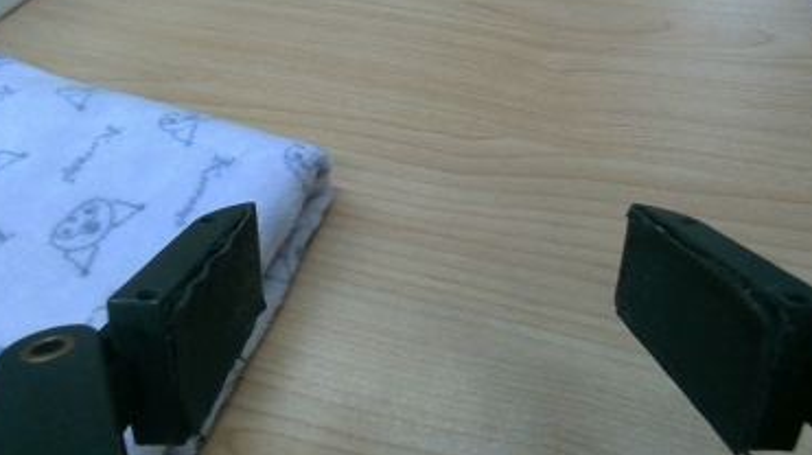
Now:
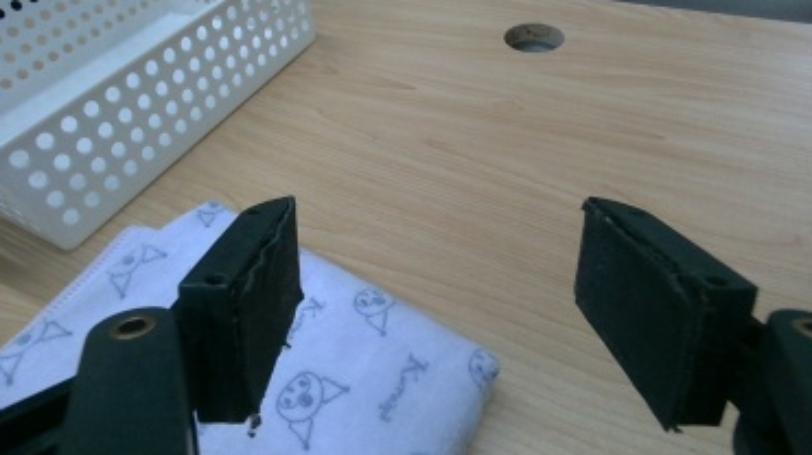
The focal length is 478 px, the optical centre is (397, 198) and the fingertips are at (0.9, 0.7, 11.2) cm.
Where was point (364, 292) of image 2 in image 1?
[174, 113]
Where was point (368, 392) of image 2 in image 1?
[166, 204]
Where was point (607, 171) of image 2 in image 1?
out of view
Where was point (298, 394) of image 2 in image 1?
[82, 223]
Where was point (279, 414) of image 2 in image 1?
[52, 245]
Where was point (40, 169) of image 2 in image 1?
out of view
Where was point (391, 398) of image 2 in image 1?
[190, 202]
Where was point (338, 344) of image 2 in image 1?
[134, 163]
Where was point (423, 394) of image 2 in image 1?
[224, 187]
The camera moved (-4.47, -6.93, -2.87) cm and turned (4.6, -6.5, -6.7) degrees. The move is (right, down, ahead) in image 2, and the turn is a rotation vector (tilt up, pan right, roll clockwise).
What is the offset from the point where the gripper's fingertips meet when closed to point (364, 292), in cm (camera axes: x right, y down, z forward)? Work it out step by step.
Same point in image 1: (174, 113)
Lens distortion: small
Corrected for the turn = (174, 113) rotated by (-4.6, 6.5, 6.7) degrees = (248, 134)
Shift in y = 134 − 292 = -158 px
Pixels from centre = 134 − 198 = -64 px
Depth = (focal length × move down − pixels from centre × move ahead) ÷ shift = (478 × (-6.93) − (-64) × (-2.87)) ÷ (-158) = (-3312.54 − 183.68) ÷ (-158) = -3496.22 ÷ (-158) = 22.1 cm
Right of the camera = (x − centre x) × depth ÷ focal length = (364 − 397) × 22.1 ÷ 478 = -1.5 cm
Down from the camera = (y − centre y) × depth ÷ focal length = (292 − 198) × 22.1 ÷ 478 = 4.3 cm
From the fingertips = (right, down, depth) − fingertips = (-1.5, 4.3, 22.1) − (0.9, 0.7, 11.2) = (-2.4, 3.6, 10.9) cm
Would closing now pinch that exact spot? no
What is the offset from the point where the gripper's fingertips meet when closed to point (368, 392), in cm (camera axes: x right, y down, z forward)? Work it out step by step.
Same point in image 1: (166, 204)
Lens distortion: small
Corrected for the turn = (166, 204) rotated by (-4.6, 6.5, 6.7) degrees = (228, 219)
Shift in y = 219 − 392 = -173 px
Pixels from centre = 219 − 198 = 21 px
Depth = (focal length × move down − pixels from centre × move ahead) ÷ shift = (478 × (-6.93) − 21 × (-2.87)) ÷ (-173) = (-3312.54 − (-60.27)) ÷ (-173) = -3252.27 ÷ (-173) = 18.8 cm
Right of the camera = (x − centre x) × depth ÷ focal length = (368 − 397) × 18.8 ÷ 478 = -1.1 cm
Down from the camera = (y − centre y) × depth ÷ focal length = (392 − 198) × 18.8 ÷ 478 = 7.6 cm
From the fingertips = (right, down, depth) − fingertips = (-1.1, 7.6, 18.8) − (0.9, 0.7, 11.2) = (-2.0, 6.9, 7.6) cm
Would closing now pinch that exact spot? no
